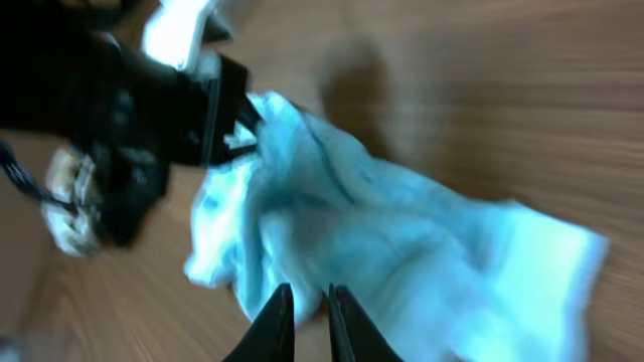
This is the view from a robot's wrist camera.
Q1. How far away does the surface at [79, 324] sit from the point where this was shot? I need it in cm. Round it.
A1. The surface at [79, 324] sits about 46 cm away.

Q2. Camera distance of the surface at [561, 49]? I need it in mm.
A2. Around 161 mm.

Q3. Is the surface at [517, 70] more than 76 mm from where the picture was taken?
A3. yes

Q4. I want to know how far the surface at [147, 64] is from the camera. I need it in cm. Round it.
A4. Depth: 16 cm.

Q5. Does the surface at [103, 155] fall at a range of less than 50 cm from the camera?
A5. yes

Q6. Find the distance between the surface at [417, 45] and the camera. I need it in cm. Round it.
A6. Depth: 22 cm.

